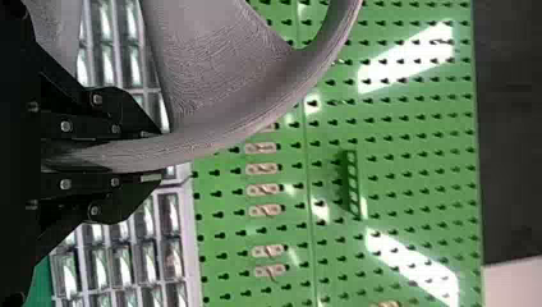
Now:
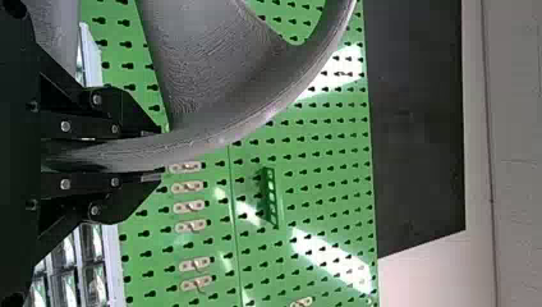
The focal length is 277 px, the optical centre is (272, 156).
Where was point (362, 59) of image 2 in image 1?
[466, 22]
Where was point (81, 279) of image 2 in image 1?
[159, 252]
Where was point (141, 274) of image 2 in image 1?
[215, 255]
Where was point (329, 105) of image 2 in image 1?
[421, 80]
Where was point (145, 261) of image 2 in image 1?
[218, 243]
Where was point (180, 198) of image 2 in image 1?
[254, 181]
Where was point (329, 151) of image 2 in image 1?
[421, 134]
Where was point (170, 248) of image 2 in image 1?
[243, 232]
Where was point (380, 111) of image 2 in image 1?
[489, 86]
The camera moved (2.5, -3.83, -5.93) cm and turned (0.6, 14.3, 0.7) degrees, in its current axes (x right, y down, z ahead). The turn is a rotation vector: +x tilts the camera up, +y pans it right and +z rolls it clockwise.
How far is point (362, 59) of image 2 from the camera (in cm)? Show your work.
Match in image 1: (466, 22)
Lens distortion: small
With the camera's turn undone = (466, 22) rotated by (-0.6, -14.3, -0.7) degrees = (375, 40)
Parallax in y = 40 − 59 = -19 px
Pixels from centre = 40 − 156 = -116 px
Depth = (focal length × move down − pixels from centre × move ahead) / parallax = (277 × (-3.83) − (-116) × (-5.93)) / (-19) = (-1060.91 − 687.88) / (-19) = -1748.79 / (-19) = 92.0 cm
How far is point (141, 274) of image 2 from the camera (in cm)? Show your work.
Match in image 1: (215, 255)
Lens distortion: small
With the camera's turn undone = (215, 255) rotated by (-0.6, -14.3, -0.7) degrees = (138, 268)
Parallax in y = 268 − 274 = -6 px, too small to triangulate
Depth by eye ≈ 64.9 cm
